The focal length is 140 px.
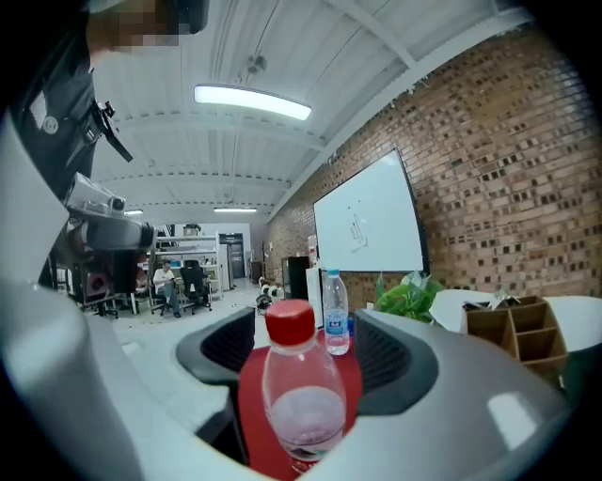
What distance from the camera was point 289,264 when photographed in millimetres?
2505

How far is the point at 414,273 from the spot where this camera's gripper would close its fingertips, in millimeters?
382

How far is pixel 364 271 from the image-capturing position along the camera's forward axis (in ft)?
3.867

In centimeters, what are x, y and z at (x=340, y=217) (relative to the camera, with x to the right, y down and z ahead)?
(39.9, -23.3, 143.9)

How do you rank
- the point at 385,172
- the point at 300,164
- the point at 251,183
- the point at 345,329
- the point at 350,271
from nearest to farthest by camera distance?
the point at 345,329 → the point at 385,172 → the point at 350,271 → the point at 300,164 → the point at 251,183

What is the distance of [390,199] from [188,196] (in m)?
4.647

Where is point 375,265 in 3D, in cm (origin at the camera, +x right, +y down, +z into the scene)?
(60.5, 21.0, 107.3)

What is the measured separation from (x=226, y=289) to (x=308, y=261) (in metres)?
3.872

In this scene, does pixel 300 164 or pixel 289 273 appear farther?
pixel 300 164

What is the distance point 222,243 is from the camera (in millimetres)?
4893

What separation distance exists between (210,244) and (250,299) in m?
2.652

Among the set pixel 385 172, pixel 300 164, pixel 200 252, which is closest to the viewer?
pixel 385 172

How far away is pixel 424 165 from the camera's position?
2.920 feet

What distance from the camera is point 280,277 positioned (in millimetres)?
3377

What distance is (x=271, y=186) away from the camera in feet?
10.960

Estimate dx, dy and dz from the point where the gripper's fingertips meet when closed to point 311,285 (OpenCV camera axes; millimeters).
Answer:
(153, 604, 1885)

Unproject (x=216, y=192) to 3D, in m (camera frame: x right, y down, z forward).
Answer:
(-2.312, -1.302, 3.422)

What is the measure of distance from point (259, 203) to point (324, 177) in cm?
295.4

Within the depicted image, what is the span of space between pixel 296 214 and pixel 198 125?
93.14 inches

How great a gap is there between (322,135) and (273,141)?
0.833 m

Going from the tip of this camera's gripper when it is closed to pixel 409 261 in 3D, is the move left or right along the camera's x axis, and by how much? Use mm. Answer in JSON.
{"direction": "right", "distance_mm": 741}

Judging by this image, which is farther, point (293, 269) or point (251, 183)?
point (251, 183)

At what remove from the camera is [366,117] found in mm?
1317

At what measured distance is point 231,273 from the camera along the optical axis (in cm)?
490.9

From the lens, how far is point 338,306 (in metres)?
0.321

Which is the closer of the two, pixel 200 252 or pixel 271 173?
pixel 271 173

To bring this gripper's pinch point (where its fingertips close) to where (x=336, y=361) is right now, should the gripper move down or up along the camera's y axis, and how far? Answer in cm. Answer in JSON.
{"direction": "down", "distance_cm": 24.9}
